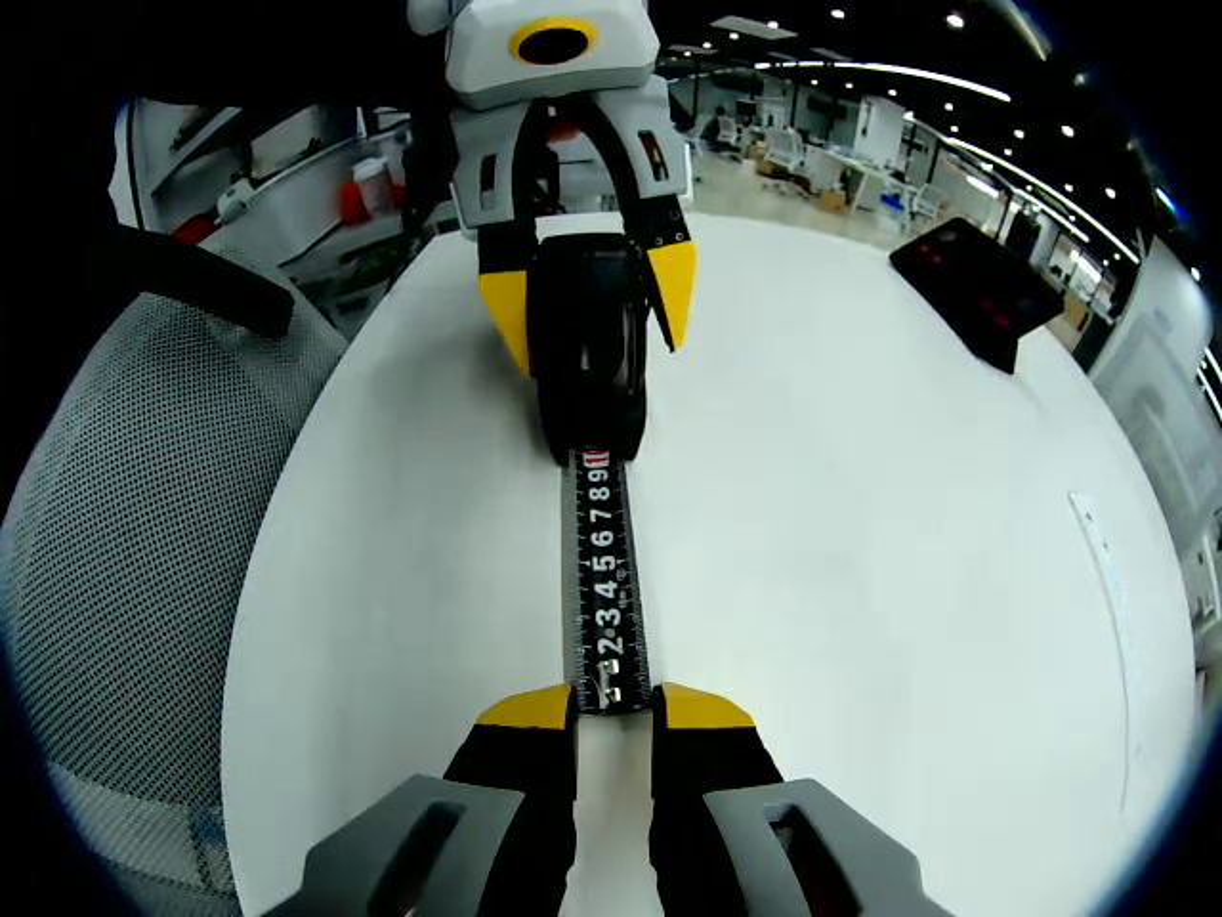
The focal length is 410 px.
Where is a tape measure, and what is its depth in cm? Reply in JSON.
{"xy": [608, 621], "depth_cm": 13.1}
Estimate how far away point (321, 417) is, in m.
0.199
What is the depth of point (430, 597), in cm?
14.0
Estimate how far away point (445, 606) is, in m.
0.139
